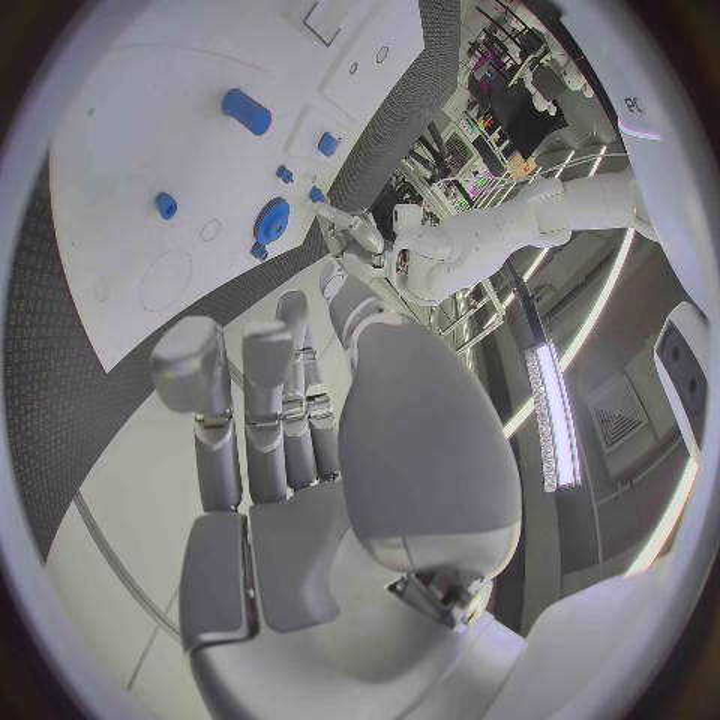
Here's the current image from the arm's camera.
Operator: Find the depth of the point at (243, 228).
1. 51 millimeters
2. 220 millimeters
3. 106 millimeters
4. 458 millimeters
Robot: 2.
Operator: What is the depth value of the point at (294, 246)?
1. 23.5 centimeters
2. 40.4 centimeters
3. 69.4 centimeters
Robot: 2.
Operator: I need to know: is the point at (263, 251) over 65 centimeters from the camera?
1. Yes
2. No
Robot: 2.
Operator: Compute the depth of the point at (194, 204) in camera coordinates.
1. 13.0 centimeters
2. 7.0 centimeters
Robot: 1.
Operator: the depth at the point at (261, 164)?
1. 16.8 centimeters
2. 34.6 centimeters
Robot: 1.
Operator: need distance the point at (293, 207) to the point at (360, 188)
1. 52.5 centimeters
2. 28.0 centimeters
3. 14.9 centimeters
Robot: 2.
